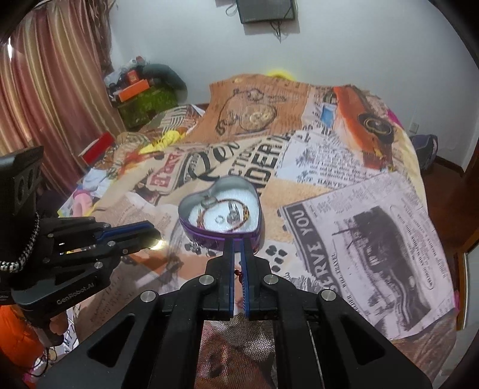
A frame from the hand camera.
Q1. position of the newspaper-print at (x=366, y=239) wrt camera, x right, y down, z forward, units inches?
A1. (6.3, 2.0, 6.9)

